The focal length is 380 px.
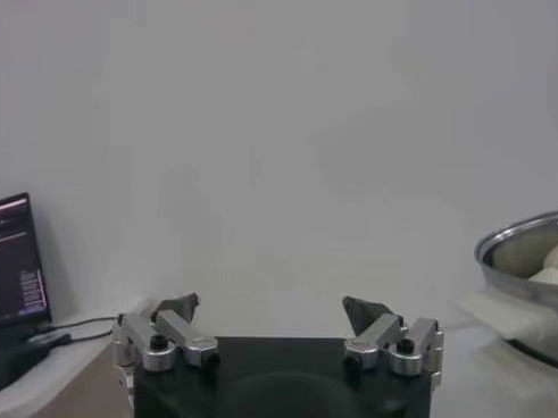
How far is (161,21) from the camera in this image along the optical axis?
2.204 feet

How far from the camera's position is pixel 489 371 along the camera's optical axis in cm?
37.1

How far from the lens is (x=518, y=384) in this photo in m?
0.340

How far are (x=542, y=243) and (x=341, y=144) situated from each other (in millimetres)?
333

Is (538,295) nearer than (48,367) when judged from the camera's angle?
Yes

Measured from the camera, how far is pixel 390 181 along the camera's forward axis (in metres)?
0.681

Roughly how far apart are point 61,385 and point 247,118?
0.495m

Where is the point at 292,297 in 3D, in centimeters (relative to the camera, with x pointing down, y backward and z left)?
(16.5, -70.5, -2.5)

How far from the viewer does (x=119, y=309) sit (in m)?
0.668

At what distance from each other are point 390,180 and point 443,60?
8.74 inches

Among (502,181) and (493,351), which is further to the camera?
(502,181)

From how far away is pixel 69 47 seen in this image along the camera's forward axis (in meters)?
0.679

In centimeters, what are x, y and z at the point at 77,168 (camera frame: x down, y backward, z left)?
(-7.8, -69.6, 38.7)

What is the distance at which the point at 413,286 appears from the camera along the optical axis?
0.695m

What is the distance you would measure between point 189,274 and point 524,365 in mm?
533

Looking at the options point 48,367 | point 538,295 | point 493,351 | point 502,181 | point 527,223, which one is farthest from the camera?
point 502,181

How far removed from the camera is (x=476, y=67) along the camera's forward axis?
0.656 m

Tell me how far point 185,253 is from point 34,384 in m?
0.330

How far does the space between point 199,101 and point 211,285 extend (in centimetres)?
34.5

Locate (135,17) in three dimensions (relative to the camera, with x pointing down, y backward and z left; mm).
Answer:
(-353, -672, 264)

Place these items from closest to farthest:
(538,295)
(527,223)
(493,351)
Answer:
(538,295), (493,351), (527,223)

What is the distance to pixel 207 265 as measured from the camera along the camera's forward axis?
2.311 feet

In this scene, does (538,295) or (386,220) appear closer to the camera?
(538,295)
